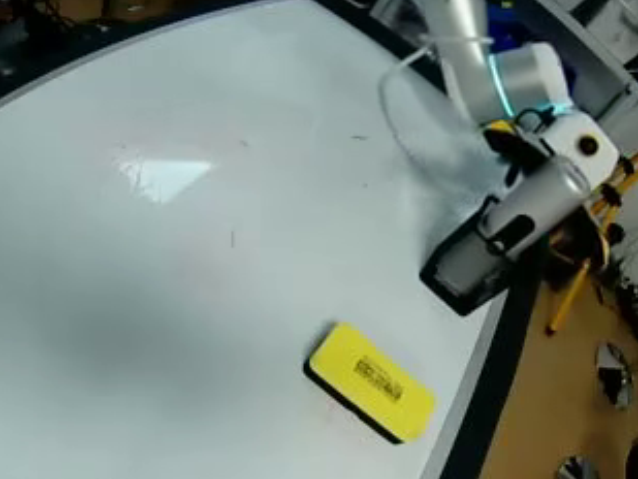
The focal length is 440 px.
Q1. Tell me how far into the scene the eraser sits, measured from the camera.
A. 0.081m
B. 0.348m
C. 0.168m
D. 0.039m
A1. B

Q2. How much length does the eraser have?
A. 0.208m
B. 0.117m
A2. B

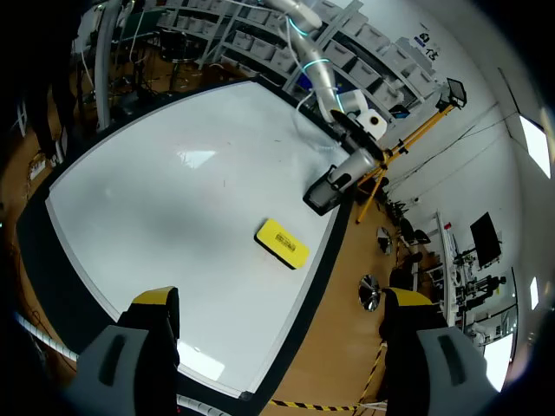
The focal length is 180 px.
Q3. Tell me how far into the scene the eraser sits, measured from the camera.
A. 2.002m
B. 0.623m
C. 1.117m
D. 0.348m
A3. D

